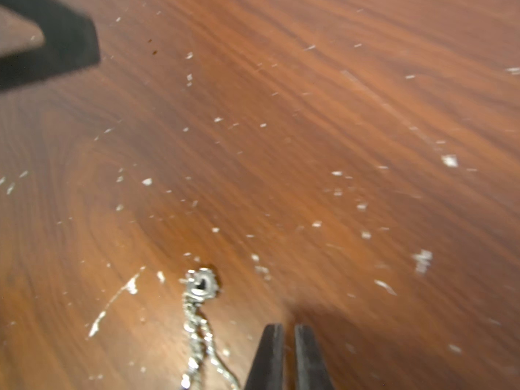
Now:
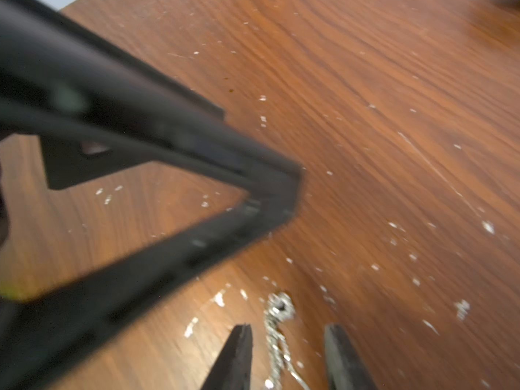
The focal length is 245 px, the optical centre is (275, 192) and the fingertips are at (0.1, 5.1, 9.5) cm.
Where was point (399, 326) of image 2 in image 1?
[347, 291]
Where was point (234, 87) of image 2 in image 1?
[158, 48]
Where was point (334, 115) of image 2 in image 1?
[269, 62]
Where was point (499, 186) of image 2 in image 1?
[460, 113]
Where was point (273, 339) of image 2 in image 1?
[192, 325]
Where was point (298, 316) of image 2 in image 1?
[223, 294]
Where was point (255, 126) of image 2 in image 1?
[180, 87]
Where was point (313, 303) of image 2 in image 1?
[243, 276]
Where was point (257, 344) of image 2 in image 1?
[174, 334]
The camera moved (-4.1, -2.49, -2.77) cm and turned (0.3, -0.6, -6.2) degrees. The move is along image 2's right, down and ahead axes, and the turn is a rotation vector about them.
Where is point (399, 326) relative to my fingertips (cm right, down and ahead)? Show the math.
In image 1: (347, 291)
Lens distortion: small
Corrected for the turn = (347, 291) rotated by (-0.3, 0.6, 6.2) degrees = (339, 300)
Shift in x = 339 - 399 = -60 px
Pixels from centre = 339 - 275 = 64 px
Depth = (focal length * move right - pixels from centre * move ahead) / shift = (245 * (-4.1) - 64 * (-2.77)) / (-60) = (-1004.5 - (-177.28)) / (-60) = -827.22 / (-60) = 13.8 cm
Right of the camera ≈ 7.1 cm
Down from the camera ≈ 7.1 cm
From the fingertips = (right, down, depth) - fingertips = (7.1, 7.1, 13.8) - (0.1, 5.1, 9.5) = (7.0, 2.0, 4.3) cm
Would closing now pinch that exact spot? no
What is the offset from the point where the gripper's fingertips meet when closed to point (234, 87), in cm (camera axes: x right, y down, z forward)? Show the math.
In image 1: (158, 48)
Lens distortion: small
Corrected for the turn = (158, 48) rotated by (-0.3, 0.6, 6.2) degrees = (177, 39)
Shift in x = 177 - 234 = -57 px
Pixels from centre = 177 - 275 = -98 px
Depth = (focal length * move right - pixels from centre * move ahead) / shift = (245 * (-4.1) - (-98) * (-2.77)) / (-57) = (-1004.5 - 271.46) / (-57) = -1275.96 / (-57) = 22.4 cm
Right of the camera ≈ -3.7 cm
Down from the camera ≈ -8.9 cm
From the fingertips = (right, down, depth) - fingertips = (-3.7, -8.9, 22.4) - (0.1, 5.1, 9.5) = (-3.8, -14.0, 12.9) cm
Would closing now pinch that exact spot? no
